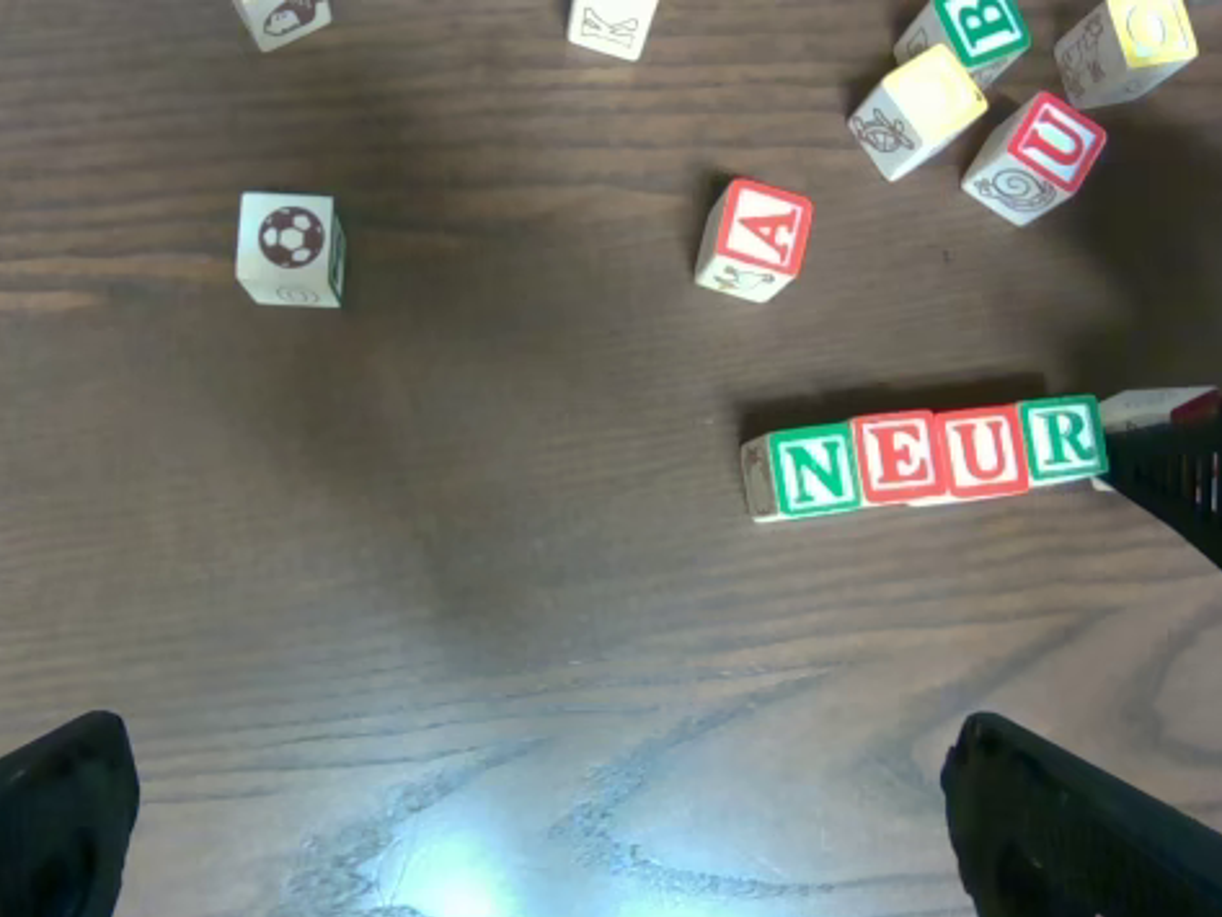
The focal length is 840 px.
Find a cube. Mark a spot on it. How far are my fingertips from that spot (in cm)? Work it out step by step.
Where the fingertips would meet: at (524, 762), depth: about 9.5 cm
Cube: at (926, 102), depth: about 29.8 cm
Forward = object depth - fingertip depth = 29.8 - 9.5 = 20.3 cm
Right of the fingertips: about 14.2 cm
Down from the fingertips: about -16.4 cm
Total distance = sqrt(forward^2 + right^2 + down^2) = sqrt(20.3^2 + 14.2^2 + (-16.4)^2) = 29.7 cm
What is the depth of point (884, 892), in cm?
30.0
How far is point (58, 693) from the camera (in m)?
0.285
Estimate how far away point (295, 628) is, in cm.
29.4
